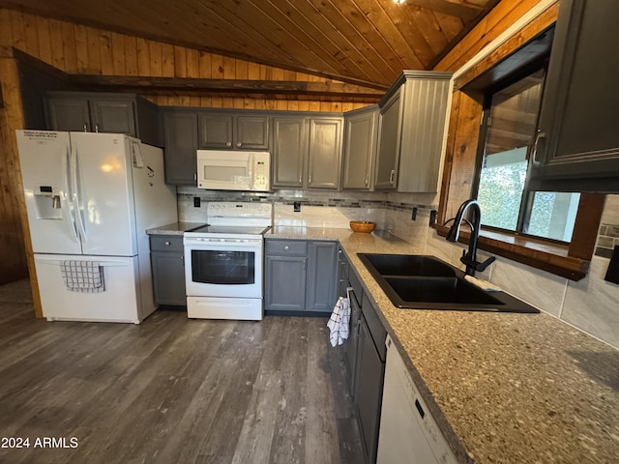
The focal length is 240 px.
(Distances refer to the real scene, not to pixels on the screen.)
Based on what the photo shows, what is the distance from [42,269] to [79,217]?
26.0 inches

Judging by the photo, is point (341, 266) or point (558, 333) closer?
point (558, 333)

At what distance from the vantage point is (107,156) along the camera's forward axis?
2.13 m

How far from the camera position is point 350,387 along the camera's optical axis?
1630mm

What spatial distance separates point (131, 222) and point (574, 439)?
2852 mm

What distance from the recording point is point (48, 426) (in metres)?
1.36

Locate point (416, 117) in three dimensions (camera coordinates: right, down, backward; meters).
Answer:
(0.77, -0.83, -1.75)

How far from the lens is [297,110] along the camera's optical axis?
2.72 metres

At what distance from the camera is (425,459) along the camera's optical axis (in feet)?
1.90

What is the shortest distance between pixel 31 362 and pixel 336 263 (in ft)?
8.42

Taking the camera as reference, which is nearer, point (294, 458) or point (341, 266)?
point (294, 458)

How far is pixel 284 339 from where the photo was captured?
7.37 feet

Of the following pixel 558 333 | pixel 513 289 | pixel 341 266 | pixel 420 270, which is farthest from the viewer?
pixel 341 266

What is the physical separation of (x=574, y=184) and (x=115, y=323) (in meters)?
3.30

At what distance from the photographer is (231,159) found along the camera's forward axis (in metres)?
2.60

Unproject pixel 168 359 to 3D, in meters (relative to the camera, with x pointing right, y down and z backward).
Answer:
(-1.12, 1.01, -1.93)

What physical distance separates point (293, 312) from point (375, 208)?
160 cm

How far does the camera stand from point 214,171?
2.61m

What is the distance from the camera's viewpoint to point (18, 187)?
219 centimetres

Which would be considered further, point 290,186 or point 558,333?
point 290,186

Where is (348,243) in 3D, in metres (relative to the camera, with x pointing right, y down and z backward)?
(0.34, 0.10, -2.13)

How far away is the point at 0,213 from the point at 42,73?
2.13 meters

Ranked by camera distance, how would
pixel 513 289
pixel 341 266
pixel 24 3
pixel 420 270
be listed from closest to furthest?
pixel 513 289 < pixel 420 270 < pixel 341 266 < pixel 24 3
